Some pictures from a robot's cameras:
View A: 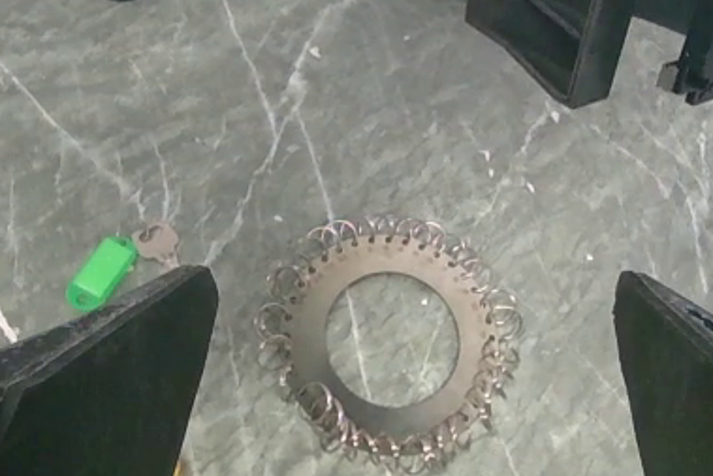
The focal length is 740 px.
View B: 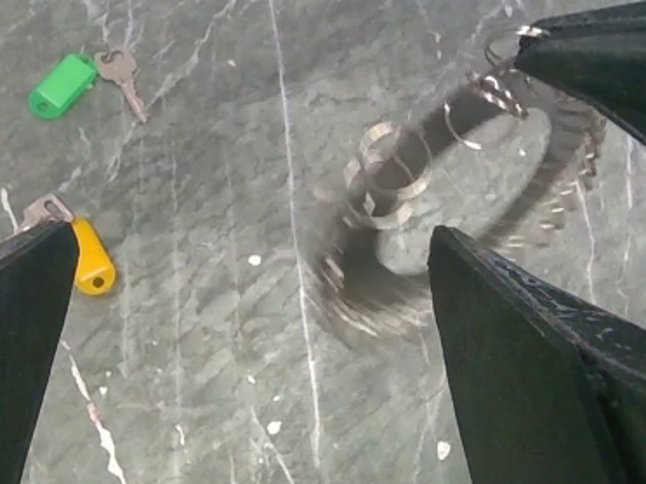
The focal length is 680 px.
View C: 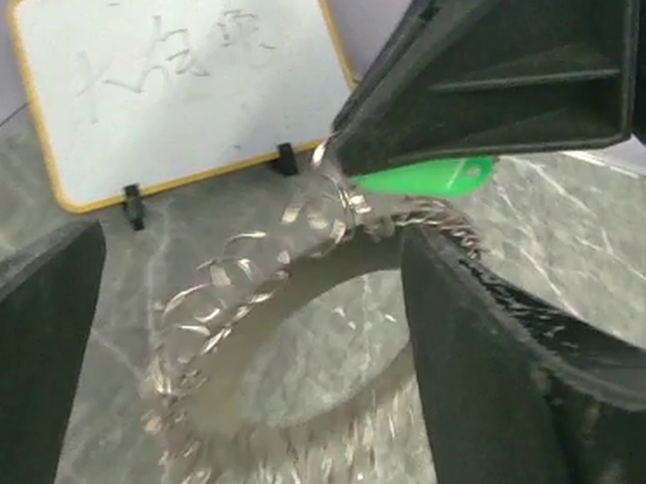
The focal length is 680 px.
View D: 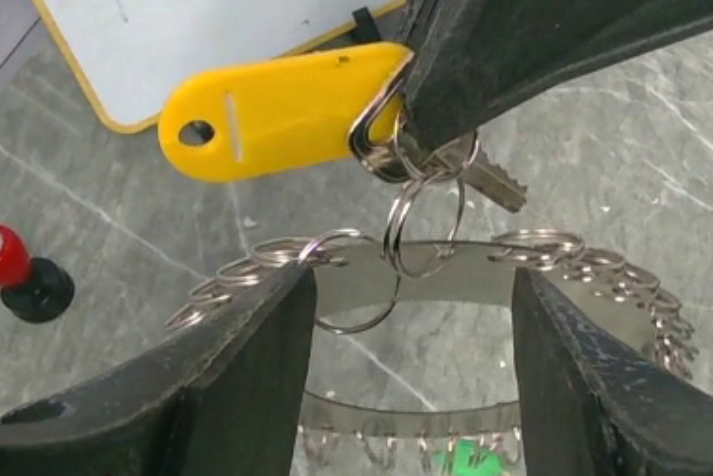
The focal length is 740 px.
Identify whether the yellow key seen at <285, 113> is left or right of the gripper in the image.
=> left
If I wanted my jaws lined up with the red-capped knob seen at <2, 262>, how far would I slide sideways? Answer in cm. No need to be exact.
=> left by 27
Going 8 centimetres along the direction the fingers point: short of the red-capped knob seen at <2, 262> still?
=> Yes.
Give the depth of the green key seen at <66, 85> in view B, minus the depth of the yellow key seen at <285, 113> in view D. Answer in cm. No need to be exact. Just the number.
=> 28
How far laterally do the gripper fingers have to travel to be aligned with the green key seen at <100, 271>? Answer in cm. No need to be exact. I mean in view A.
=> left by 20
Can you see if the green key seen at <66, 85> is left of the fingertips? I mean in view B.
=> Yes.
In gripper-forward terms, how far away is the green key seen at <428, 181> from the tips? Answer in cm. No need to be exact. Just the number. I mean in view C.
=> 5
